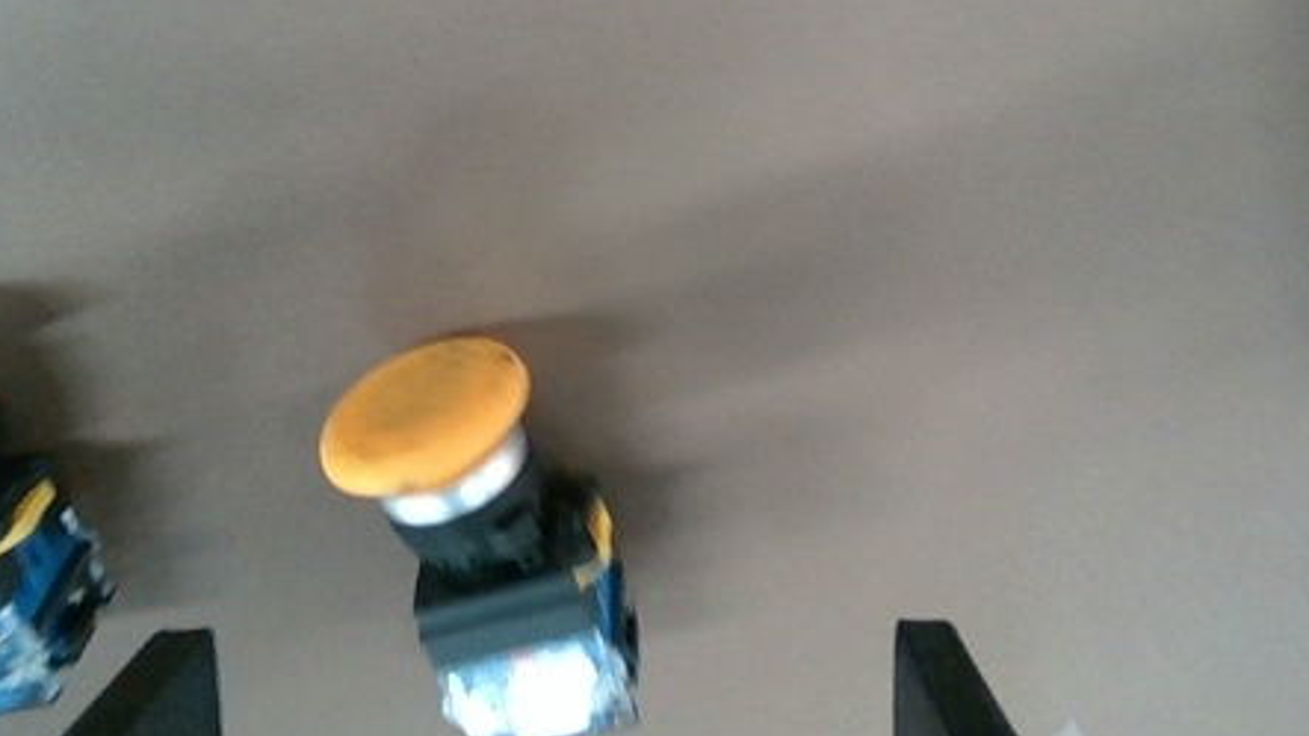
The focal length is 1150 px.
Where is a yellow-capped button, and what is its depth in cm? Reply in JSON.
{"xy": [438, 409], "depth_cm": 19.8}
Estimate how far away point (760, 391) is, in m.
0.223
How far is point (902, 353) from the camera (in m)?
0.219
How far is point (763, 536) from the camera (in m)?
0.237
